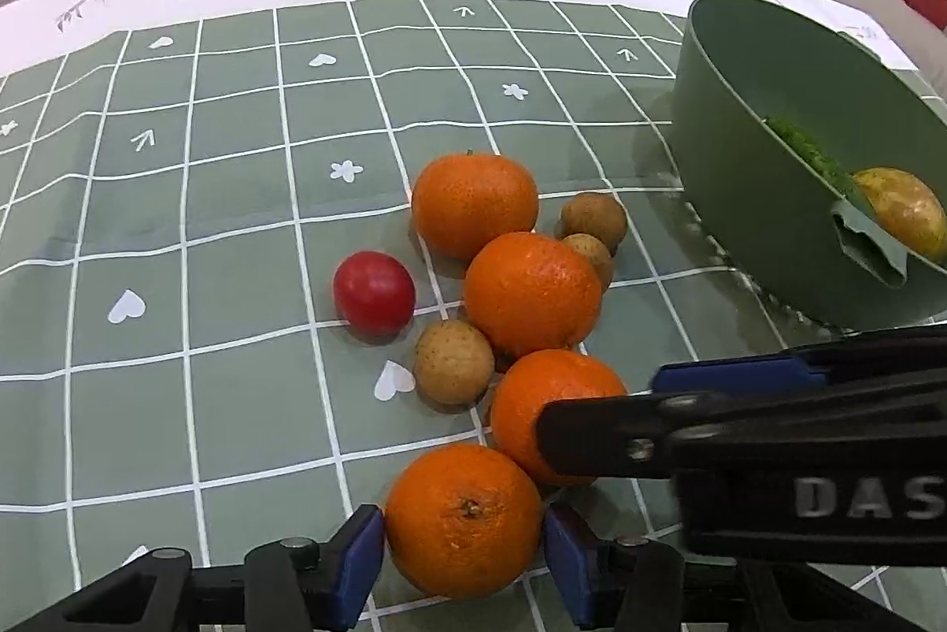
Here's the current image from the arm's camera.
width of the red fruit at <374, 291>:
0.028 metres.
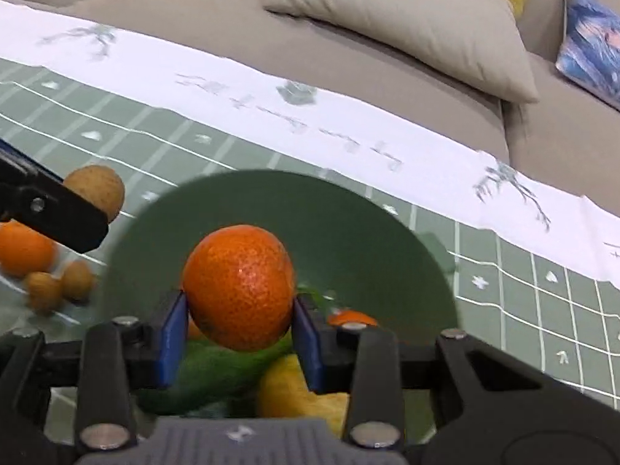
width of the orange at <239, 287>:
0.036 metres.
